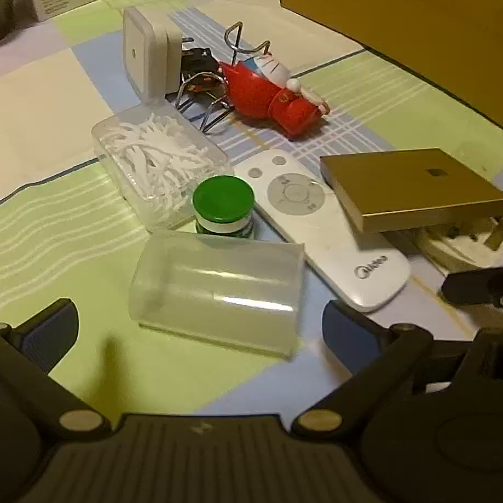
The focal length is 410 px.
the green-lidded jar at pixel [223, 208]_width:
1.2 inches
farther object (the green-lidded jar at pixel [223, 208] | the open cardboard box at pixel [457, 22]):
the open cardboard box
